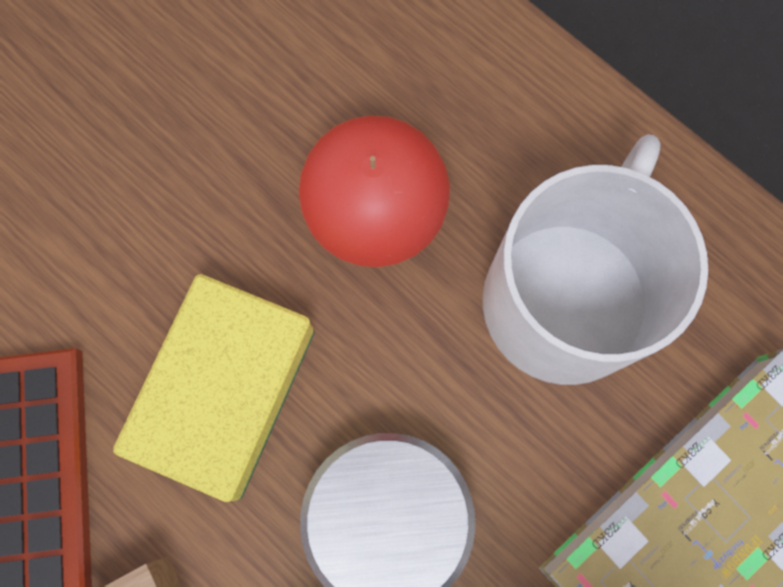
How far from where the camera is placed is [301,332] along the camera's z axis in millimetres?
417

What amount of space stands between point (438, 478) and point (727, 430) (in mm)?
145

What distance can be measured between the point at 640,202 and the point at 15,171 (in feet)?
1.133

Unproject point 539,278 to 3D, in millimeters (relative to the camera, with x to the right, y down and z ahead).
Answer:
(82, -8, 452)

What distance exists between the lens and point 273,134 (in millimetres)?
476

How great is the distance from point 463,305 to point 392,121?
109mm

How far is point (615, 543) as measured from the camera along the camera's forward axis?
394 millimetres

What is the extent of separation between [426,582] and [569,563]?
2.72 inches

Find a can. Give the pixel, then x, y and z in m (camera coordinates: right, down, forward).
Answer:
(388, 516), at (-0.002, 0.107, 0.394)

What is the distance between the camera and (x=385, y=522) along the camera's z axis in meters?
0.394

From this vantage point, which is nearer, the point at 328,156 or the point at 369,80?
the point at 328,156

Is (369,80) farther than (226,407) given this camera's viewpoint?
Yes

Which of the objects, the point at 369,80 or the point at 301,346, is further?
the point at 369,80

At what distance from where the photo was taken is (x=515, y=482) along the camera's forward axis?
43.2 centimetres

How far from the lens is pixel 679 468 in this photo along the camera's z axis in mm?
402

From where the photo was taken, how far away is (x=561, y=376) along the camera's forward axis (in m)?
0.416

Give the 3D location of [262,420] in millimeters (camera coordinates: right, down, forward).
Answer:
(-64, 63, 407)

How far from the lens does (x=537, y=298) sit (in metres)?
0.450
